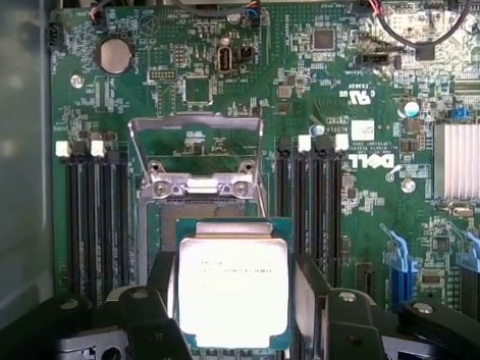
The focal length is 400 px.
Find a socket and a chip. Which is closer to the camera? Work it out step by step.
Socket: at (202, 208), depth: about 23.2 cm
Chip: at (232, 293), depth: about 13.7 cm
Comparison: 13.7 < 23.2
Closer: chip
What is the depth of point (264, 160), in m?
0.24
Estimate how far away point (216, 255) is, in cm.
13.9
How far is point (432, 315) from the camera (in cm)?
9.5
